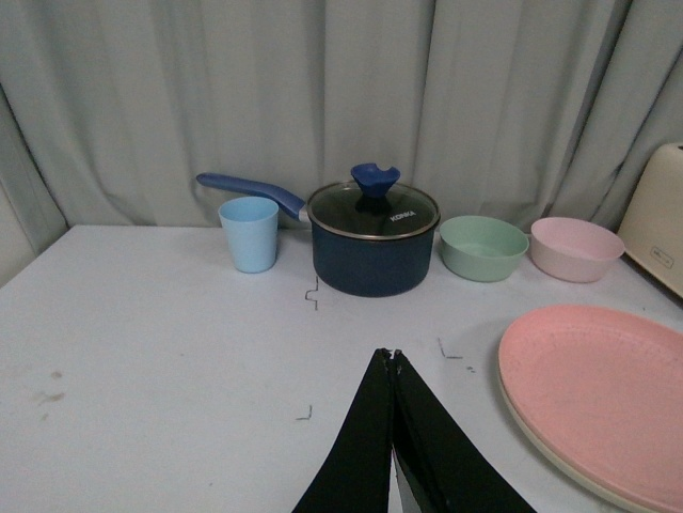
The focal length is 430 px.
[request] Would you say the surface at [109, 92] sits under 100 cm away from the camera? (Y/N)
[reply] Y
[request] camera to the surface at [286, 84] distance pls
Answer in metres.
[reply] 0.528 m
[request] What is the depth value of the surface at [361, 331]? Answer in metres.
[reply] 0.481 m
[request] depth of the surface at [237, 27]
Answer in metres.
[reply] 0.485 m
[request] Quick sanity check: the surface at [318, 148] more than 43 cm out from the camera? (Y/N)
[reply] Y
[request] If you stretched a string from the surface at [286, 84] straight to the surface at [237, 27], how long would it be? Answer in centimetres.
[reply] 8.3 cm
